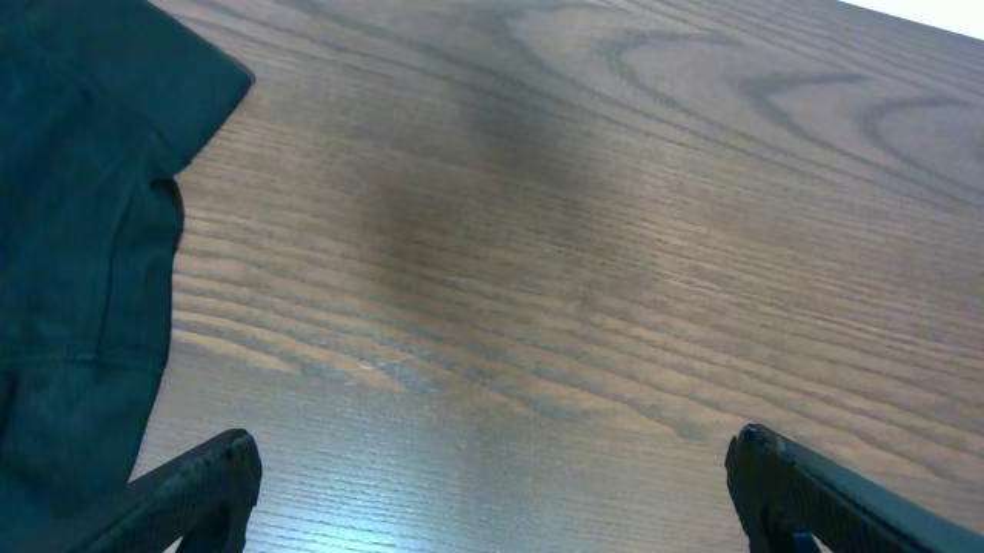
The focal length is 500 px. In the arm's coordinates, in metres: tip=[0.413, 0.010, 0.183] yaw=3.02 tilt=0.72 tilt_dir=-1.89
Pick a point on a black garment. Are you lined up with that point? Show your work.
Black garment: pixel (120, 91)
Where the gripper would land if lowered straight down: (434, 420)
Error right in the image ≈ -0.192 m
Error up in the image ≈ 0.186 m
Image right, in the arm's axes = (cos(yaw), sin(yaw)) = (cos(3.02), sin(3.02)) = (-0.993, 0.121)
Image up, in the arm's axes = (-sin(yaw), cos(yaw)) = (-0.121, -0.993)
Move = error right × image right + error up × image up = -0.192 × (-0.993, 0.121) + 0.186 × (-0.121, -0.993) = (0.168, -0.208) m
New position = tip + move = (0.413, 0.010) + (0.168, -0.208) = (0.581, -0.198) m
Distance to move = √(0.168² + (-0.208)²) = 0.267 m
Lined up (within 0.02 m)? 0.267 ≥ 0.02, so no
